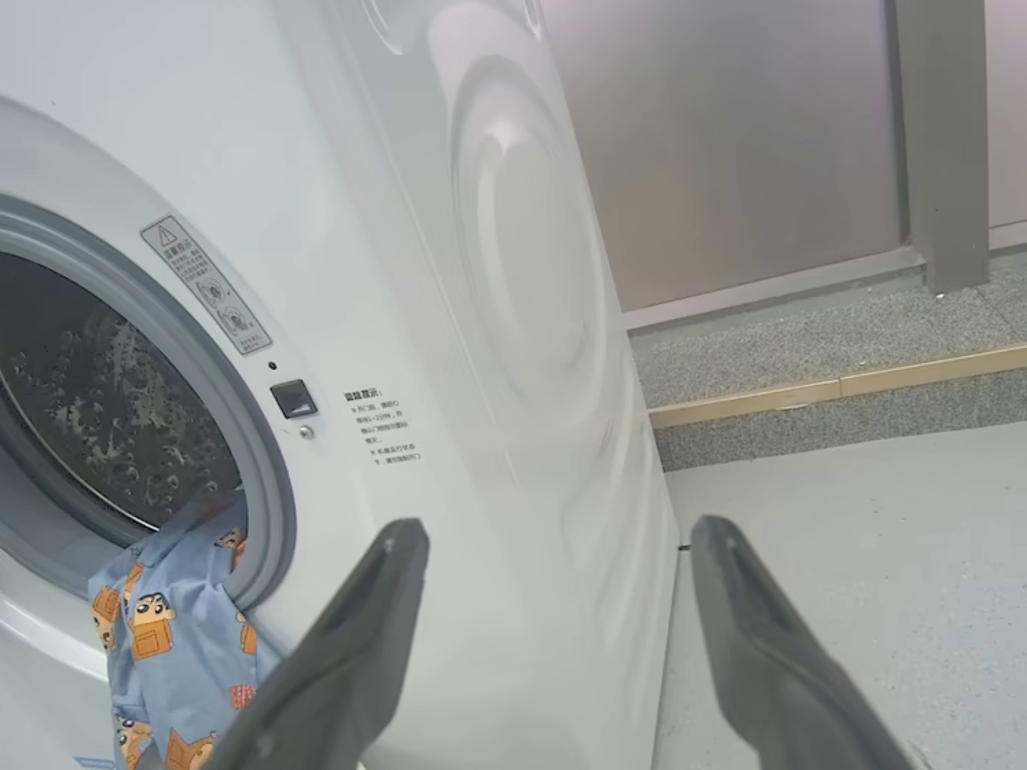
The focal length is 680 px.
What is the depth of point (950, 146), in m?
0.995
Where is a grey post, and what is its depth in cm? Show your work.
Position in the image: (935, 110)
Edges: (893, 121), (987, 117)
Size in the image = sqrt((987 - 893)^2 + (121 - 117)^2) = 94 px
True size: about 13.3 cm
Depth = focal length * true size / size in the image = 680 * 13.3 / 94 = 96.2 cm
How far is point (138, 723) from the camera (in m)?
0.519
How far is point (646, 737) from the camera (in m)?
0.624
